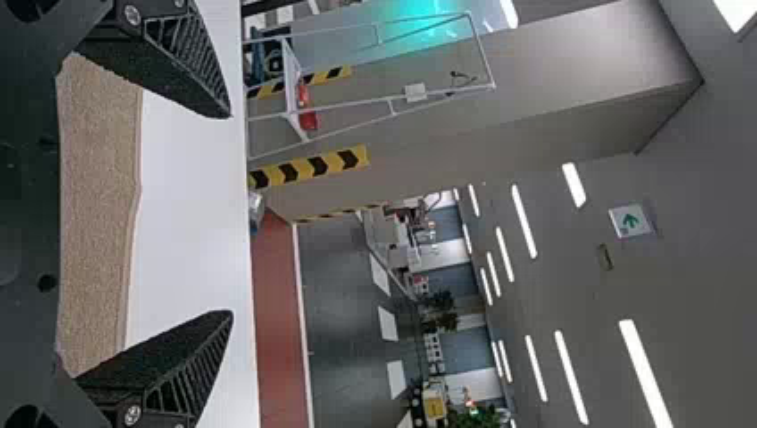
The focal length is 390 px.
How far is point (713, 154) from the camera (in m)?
2.16
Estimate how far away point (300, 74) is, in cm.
244.4
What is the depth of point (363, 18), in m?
2.73
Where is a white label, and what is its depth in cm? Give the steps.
Location: (632, 225)
Opposite edges: (612, 225), (645, 217)
Size in the image = sqrt((645 - 612)**2 + (225 - 217)**2) = 34 px
Real size ~ 24.5 cm
Depth = focal length * real size / size in the image = 390 * 24.5 / 34 = 281.0 cm
